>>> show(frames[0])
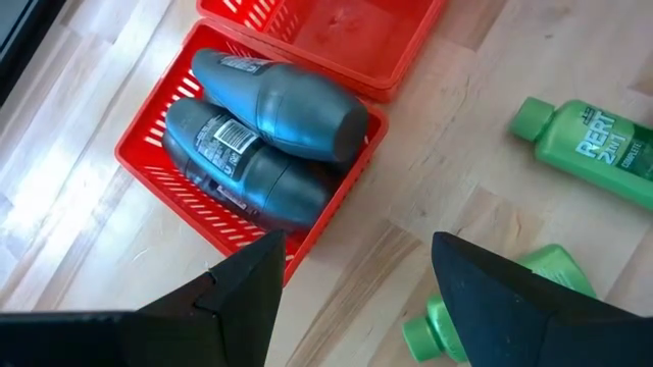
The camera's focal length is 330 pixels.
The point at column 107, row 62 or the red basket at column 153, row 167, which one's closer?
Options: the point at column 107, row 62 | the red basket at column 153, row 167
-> the red basket at column 153, row 167
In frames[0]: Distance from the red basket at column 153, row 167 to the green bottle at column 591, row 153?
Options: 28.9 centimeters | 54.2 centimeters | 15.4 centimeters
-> 28.9 centimeters
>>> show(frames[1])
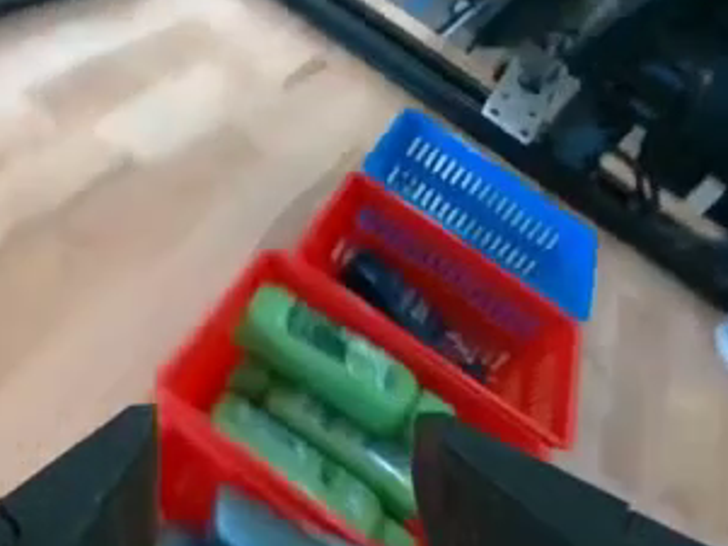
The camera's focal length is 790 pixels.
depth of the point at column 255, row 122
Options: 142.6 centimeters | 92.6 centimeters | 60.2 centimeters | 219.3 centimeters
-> 60.2 centimeters
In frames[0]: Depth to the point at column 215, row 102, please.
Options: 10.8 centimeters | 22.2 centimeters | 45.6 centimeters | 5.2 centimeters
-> 22.2 centimeters
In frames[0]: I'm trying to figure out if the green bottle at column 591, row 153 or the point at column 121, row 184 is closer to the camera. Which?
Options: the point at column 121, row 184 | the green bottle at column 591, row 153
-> the green bottle at column 591, row 153
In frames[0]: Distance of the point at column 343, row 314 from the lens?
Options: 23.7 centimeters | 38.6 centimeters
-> 23.7 centimeters
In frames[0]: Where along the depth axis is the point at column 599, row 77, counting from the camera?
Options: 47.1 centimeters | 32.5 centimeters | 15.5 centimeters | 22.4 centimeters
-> 22.4 centimeters
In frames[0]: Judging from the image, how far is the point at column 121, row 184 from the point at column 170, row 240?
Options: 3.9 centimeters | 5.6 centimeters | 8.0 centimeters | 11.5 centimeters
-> 8.0 centimeters
